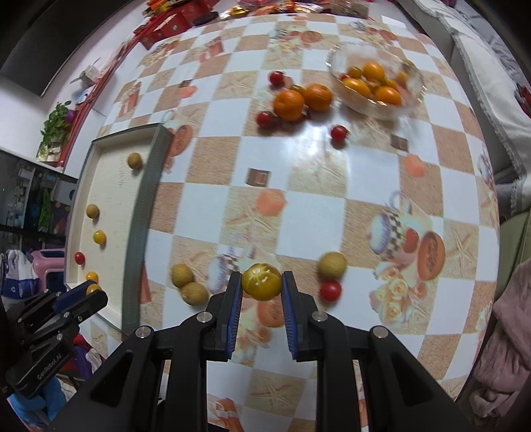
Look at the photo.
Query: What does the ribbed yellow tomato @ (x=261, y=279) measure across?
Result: 0.8 inches
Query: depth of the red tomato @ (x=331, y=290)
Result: 6.7 inches
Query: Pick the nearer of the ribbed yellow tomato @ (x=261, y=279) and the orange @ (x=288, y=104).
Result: The ribbed yellow tomato
